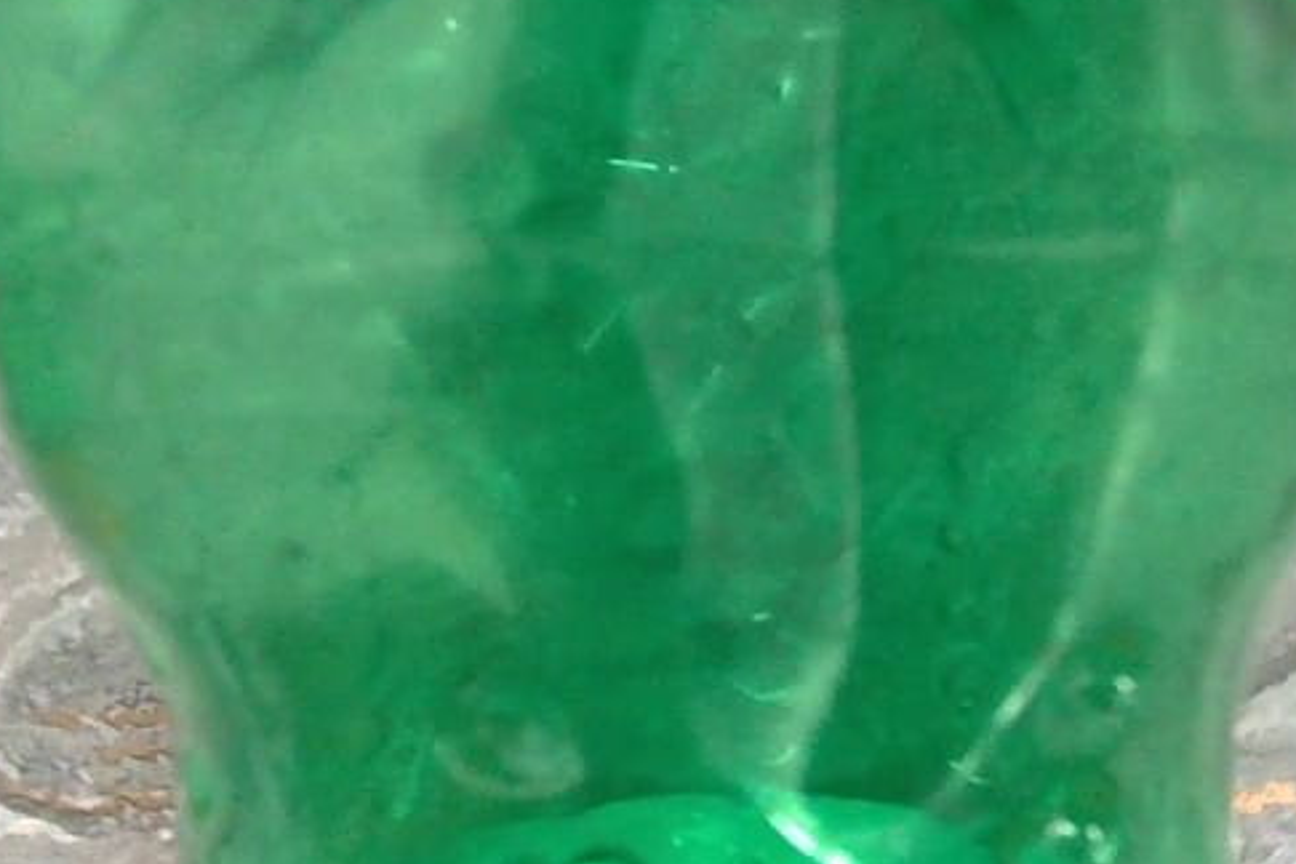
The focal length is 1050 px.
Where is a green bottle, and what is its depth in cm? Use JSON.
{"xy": [686, 433], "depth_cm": 8.4}
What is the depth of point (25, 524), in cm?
9.8
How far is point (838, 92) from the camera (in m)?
0.078
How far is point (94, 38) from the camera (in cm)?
8.6
